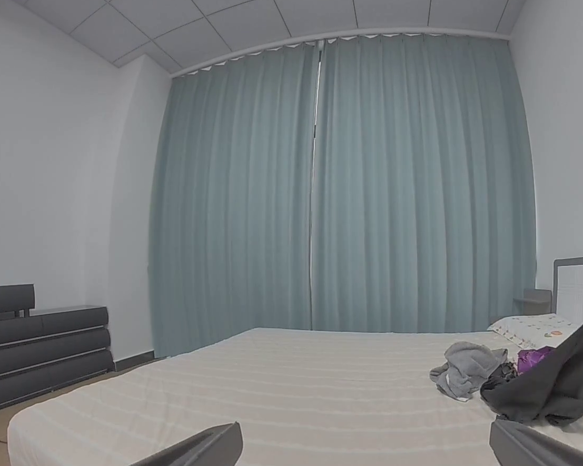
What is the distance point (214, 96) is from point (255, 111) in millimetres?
556

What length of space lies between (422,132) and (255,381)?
198.4cm

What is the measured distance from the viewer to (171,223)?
8.384 ft

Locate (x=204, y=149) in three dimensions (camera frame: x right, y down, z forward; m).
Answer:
(-0.807, -0.770, 2.556)

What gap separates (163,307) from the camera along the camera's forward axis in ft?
8.126

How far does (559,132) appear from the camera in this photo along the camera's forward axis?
1.182 metres

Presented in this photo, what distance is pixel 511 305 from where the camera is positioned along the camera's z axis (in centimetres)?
147.9

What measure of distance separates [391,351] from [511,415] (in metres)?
0.707

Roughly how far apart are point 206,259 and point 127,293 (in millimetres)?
821

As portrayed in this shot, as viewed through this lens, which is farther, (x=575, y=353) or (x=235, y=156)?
(x=235, y=156)

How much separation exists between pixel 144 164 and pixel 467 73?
296.0 cm

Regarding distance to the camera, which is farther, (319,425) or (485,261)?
(485,261)

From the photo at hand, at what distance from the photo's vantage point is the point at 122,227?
238.9cm

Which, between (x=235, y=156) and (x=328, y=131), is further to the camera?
(x=235, y=156)

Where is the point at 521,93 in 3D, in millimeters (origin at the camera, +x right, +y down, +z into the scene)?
(1730, -1271, 1654)

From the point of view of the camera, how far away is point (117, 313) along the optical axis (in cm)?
223.9

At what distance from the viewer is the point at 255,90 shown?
2.484 m

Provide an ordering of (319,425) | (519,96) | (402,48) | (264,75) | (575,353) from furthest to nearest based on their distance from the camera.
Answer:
(264,75)
(402,48)
(519,96)
(319,425)
(575,353)

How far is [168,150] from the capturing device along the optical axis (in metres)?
2.728

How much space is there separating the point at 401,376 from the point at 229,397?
1.754 feet

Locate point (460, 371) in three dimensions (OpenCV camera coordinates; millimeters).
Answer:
(439, 360, 565)

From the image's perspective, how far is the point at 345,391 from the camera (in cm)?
66.5

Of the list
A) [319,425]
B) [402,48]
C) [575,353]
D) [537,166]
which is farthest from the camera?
[402,48]
